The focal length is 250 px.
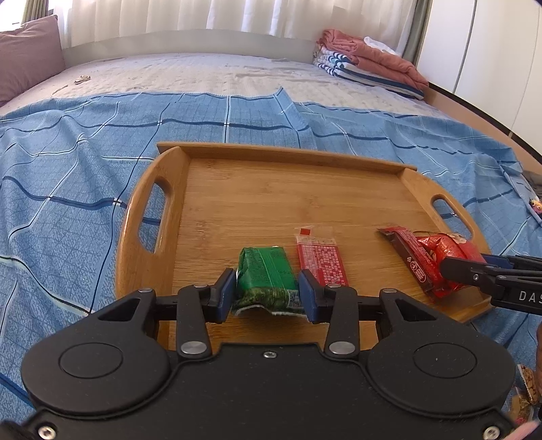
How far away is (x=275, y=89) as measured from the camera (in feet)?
2.184

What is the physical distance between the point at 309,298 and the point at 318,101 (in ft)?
2.151

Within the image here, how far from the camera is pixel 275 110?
482mm

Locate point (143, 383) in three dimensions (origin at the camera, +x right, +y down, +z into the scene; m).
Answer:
(-0.029, 0.039, 0.042)

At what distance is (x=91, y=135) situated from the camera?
1.024ft

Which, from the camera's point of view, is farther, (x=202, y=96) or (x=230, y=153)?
(x=202, y=96)

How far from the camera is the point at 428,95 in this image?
1.131m

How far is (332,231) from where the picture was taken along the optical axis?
0.226m

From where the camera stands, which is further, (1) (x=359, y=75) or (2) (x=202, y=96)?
(1) (x=359, y=75)

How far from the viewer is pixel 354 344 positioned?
6.1 cm

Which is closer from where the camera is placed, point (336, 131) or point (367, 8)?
point (336, 131)

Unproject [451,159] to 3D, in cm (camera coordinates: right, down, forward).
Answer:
(44.2, -13.1, 49.2)

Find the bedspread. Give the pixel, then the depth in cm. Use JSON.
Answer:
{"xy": [68, 169], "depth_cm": 24.0}

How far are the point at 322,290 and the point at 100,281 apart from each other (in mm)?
157

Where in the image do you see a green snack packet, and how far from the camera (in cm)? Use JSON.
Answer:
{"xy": [268, 274], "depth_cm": 15.0}

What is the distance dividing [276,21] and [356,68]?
519mm

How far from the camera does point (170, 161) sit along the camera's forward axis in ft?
0.790

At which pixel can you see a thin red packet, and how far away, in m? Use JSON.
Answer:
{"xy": [320, 259], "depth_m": 0.193}

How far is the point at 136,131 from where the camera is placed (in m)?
0.333

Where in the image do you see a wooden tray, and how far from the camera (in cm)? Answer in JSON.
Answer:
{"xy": [271, 189], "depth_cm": 26.6}

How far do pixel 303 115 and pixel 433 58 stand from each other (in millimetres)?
1263
